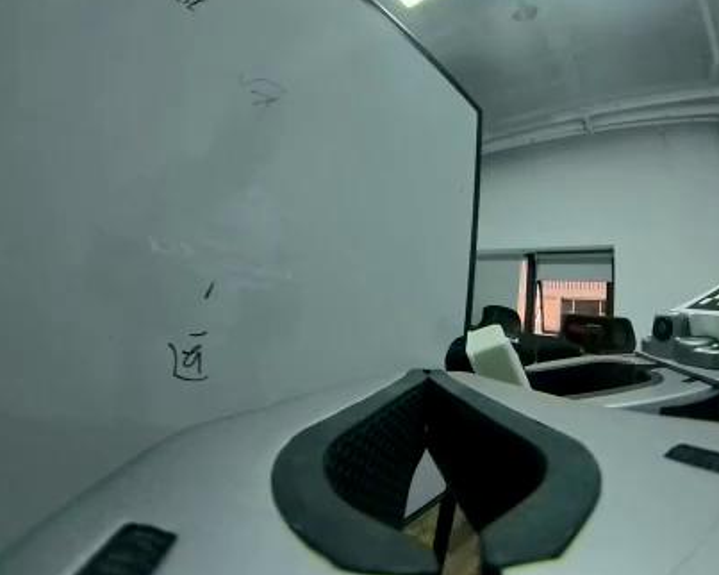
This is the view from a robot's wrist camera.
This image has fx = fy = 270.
(1) is the spot at pixel (566, 131) further away than 300cm from cam
Answer yes or no.
Solution: no
(2) i need the depth for the spot at pixel (248, 243)
Answer in centimetres.
Solution: I'd say 26.8cm.
(3) How far away does the spot at pixel (297, 104) sit from the point where this was shot in centimetres?
Solution: Depth: 27.1cm.
(4) For this photo, is the spot at pixel (589, 227) or the spot at pixel (496, 172) closer to the camera?
Solution: The spot at pixel (589, 227) is nearer the lens.
(5) depth of the spot at pixel (190, 281)
Answer in centimetres.
Solution: About 23.9cm from the camera.
